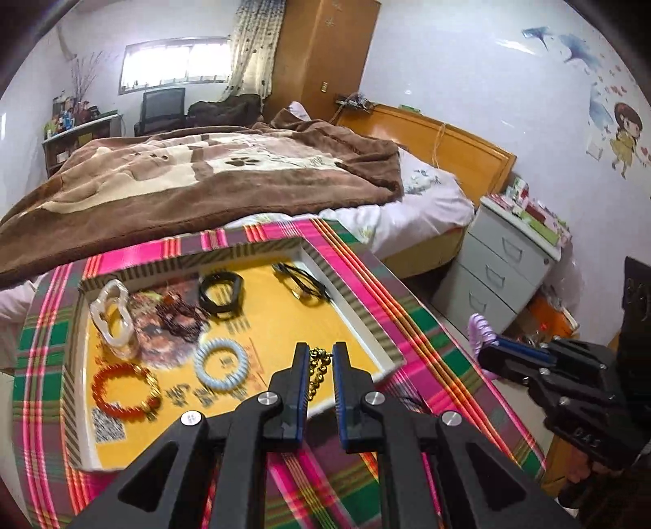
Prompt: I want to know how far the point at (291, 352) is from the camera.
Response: 25.0 cm

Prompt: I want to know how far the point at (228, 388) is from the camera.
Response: 19.9 cm

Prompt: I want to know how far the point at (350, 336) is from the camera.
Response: 28.2 cm

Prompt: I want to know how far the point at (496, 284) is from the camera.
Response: 85.4 cm

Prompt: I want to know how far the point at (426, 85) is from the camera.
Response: 120.6 cm

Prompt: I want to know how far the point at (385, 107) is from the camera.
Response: 146.4 cm

